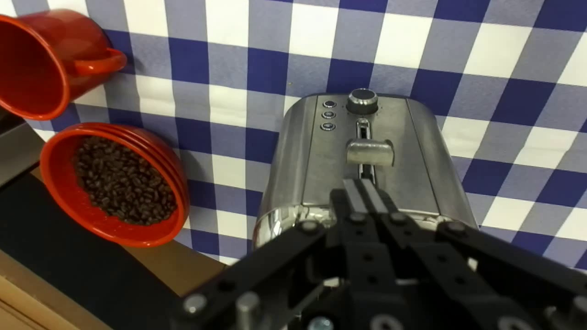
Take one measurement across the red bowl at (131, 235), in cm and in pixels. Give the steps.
Real span ≈ 16.1 cm
Edges: (41, 152), (184, 221)
Apparent span = √((184 - 41)² + (221 - 152)²) = 159 px
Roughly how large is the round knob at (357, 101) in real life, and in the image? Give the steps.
Real span ≈ 2.4 cm
Edges: (347, 101), (377, 101)
Apparent span = 377 - 347 = 30 px
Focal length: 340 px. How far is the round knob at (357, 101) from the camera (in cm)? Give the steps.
Depth = focal length · real span / apparent span = 340 · 2.4 / 30 = 27.2 cm
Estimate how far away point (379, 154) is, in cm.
20.5
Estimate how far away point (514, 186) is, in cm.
36.5
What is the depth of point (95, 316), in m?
0.671
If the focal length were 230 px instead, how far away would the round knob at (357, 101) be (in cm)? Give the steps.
Depth = focal length · real span / apparent span = 230 · 2.4 / 30 = 18.4 cm
